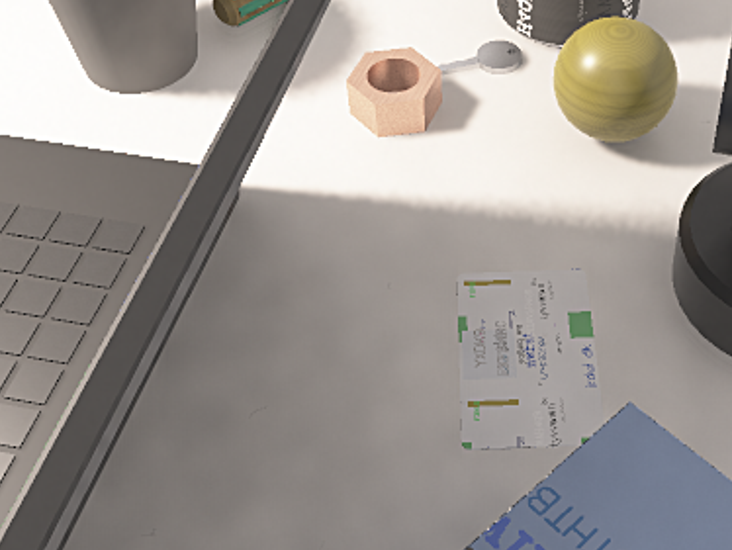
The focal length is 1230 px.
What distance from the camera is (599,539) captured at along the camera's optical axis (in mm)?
341

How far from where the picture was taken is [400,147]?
22.31 inches

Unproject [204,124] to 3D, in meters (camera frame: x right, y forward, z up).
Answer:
(-0.075, 0.587, 0.071)

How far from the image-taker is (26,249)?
52.4 cm

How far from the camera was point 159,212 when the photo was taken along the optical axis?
53.4 centimetres

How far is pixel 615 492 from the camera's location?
0.350 metres

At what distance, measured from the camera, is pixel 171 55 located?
594 mm

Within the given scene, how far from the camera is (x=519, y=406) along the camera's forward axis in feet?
1.532

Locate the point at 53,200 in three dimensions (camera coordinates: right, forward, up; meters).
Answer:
(-0.132, 0.543, 0.032)

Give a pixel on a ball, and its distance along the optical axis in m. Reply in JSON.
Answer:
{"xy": [615, 79], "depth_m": 0.517}

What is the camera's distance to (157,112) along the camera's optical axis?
595 millimetres
